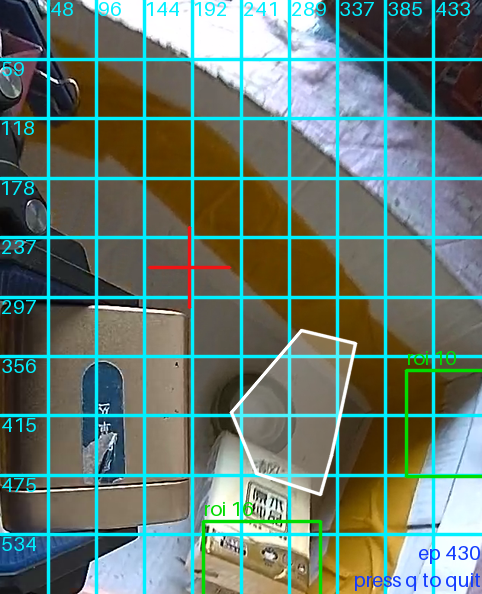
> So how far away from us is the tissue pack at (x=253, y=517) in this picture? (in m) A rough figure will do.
0.19 m
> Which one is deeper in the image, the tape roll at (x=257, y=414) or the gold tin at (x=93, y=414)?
the tape roll
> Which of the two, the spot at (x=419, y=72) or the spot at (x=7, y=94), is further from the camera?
the spot at (x=419, y=72)
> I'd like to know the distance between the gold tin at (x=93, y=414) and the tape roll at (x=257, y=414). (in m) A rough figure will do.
0.17 m
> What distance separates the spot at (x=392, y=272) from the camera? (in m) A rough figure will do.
0.21 m
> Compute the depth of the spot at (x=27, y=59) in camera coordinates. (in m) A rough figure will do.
0.14 m
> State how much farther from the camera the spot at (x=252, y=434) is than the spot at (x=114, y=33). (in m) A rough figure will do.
0.06 m
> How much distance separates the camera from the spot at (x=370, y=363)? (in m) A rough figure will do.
0.26 m
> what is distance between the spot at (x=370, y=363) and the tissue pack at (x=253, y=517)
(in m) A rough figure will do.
0.11 m
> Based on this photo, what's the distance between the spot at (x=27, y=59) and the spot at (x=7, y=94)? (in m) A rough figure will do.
0.09 m
